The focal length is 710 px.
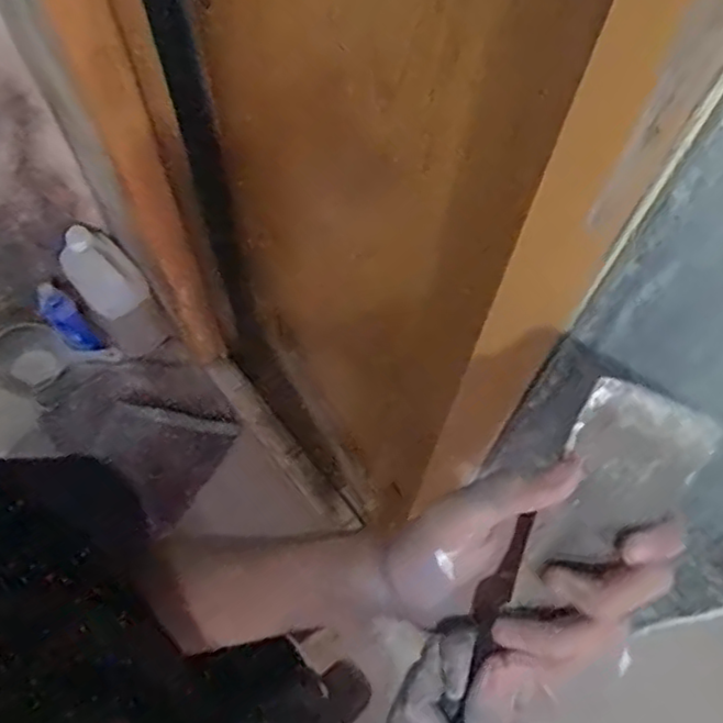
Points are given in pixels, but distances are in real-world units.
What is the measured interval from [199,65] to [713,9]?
1040 mm

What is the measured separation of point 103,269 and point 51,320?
15.3cm

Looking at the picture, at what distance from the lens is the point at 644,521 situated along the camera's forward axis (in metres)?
0.271

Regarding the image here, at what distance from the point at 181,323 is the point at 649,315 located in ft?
4.316

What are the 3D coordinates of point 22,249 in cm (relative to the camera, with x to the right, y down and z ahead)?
(-62.7, -20.6, 132.1)

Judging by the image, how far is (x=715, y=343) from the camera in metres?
0.249

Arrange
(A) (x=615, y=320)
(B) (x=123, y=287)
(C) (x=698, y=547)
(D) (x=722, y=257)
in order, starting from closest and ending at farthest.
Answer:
(D) (x=722, y=257), (A) (x=615, y=320), (C) (x=698, y=547), (B) (x=123, y=287)

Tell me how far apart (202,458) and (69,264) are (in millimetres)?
472

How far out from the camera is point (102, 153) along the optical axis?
1.210 m

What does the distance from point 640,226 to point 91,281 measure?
1.332 metres

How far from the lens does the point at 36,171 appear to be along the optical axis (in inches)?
47.37

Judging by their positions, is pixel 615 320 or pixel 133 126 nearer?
pixel 615 320

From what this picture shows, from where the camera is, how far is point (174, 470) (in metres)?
1.501

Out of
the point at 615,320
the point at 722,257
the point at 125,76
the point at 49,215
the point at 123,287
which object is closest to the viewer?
the point at 722,257

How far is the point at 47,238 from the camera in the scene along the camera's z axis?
132.8 cm

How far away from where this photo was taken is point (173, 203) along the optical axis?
131.2 centimetres

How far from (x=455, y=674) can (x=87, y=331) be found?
4.346 feet

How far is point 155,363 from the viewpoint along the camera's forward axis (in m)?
1.570

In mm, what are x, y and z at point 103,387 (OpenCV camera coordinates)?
(-566, 57, 1569)

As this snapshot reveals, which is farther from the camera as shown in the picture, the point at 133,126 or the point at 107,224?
the point at 107,224

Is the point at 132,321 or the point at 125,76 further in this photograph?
the point at 132,321

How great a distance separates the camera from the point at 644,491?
0.880ft

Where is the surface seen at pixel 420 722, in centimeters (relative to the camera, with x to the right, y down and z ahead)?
(2.5, 15.6, 30.8)
